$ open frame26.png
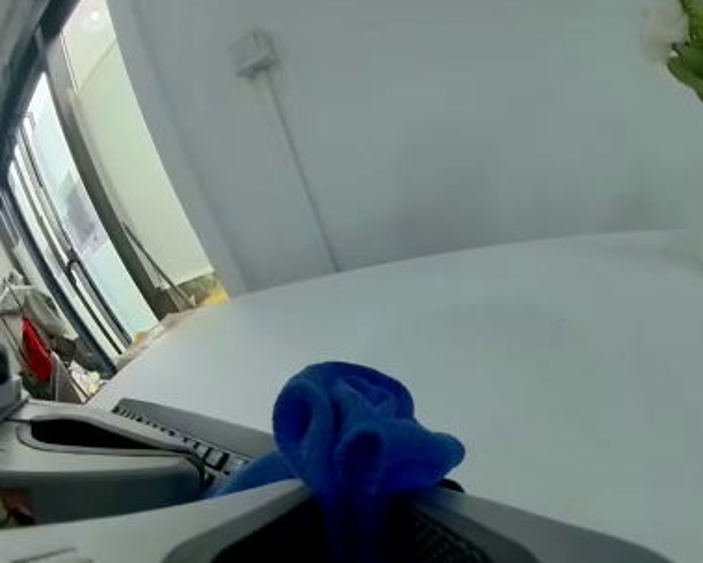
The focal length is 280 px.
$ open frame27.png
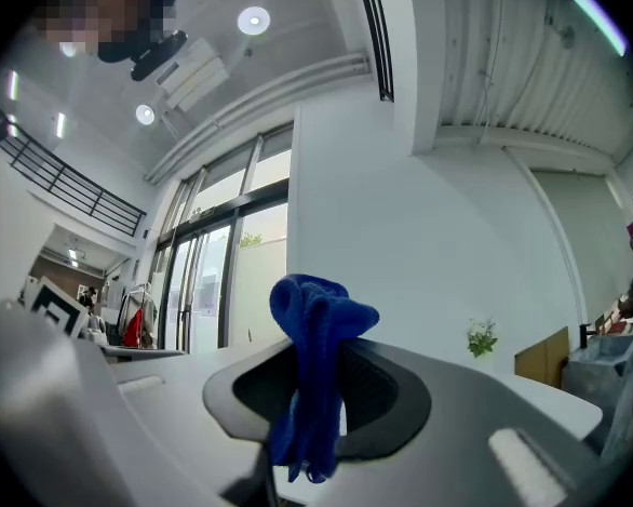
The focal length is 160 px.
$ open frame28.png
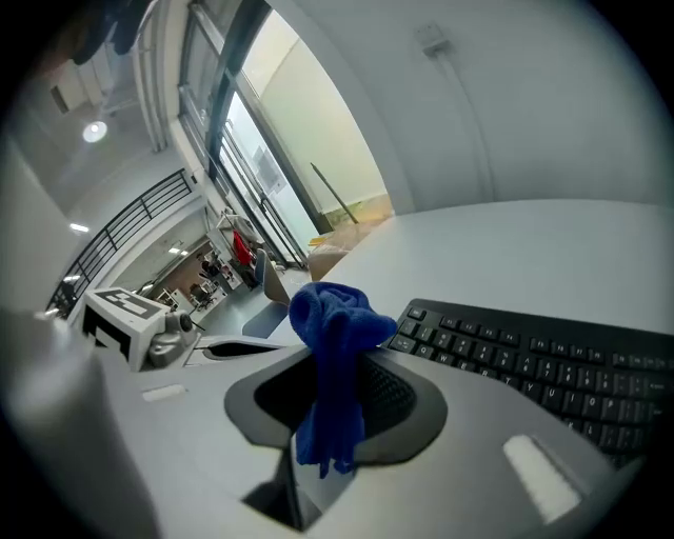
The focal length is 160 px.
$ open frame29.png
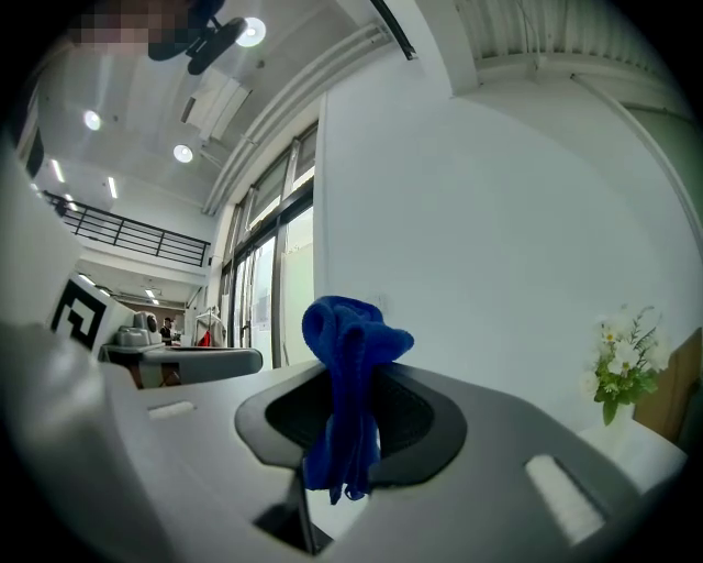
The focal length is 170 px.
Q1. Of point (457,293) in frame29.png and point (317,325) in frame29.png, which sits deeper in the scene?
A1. point (457,293) in frame29.png

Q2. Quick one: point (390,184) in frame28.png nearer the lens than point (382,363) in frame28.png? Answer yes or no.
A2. no

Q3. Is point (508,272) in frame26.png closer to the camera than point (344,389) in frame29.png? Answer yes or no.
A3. no

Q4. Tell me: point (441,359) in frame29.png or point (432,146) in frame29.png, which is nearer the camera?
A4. point (441,359) in frame29.png

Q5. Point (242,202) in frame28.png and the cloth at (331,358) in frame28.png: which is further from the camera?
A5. point (242,202) in frame28.png

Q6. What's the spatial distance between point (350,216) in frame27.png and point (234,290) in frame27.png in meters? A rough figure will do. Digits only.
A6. 1.51

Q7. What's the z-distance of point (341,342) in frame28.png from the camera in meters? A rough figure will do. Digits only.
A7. 0.09

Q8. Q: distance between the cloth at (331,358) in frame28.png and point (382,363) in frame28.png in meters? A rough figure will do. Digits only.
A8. 0.03

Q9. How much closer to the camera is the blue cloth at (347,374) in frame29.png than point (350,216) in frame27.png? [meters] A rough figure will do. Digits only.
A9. 1.10

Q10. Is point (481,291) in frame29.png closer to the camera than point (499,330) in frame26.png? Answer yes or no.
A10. no

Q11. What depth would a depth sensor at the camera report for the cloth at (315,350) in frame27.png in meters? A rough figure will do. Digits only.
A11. 0.09

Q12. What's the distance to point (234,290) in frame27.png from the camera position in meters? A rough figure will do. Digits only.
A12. 1.77

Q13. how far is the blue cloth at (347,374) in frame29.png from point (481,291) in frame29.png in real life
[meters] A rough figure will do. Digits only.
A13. 0.59

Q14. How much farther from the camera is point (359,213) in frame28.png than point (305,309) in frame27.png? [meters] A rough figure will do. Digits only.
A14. 1.15

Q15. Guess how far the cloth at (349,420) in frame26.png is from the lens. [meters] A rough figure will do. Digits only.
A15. 0.09

